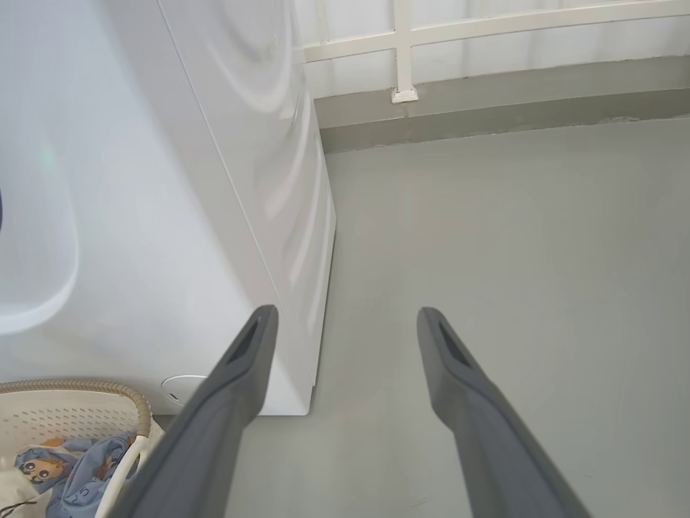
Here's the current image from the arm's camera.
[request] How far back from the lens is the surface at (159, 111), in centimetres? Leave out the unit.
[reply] 18.4
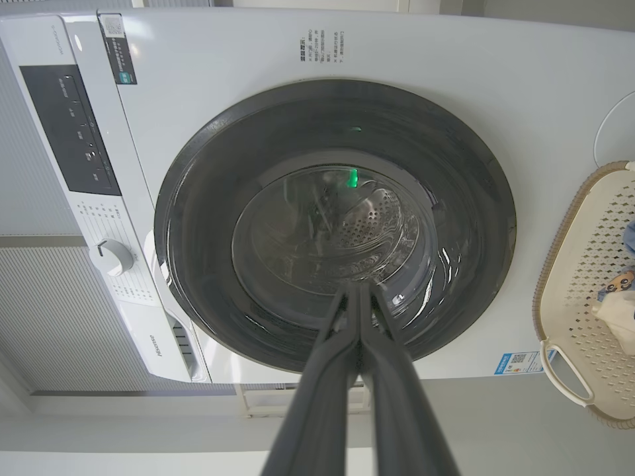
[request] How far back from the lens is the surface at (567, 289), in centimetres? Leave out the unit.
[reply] 45.4
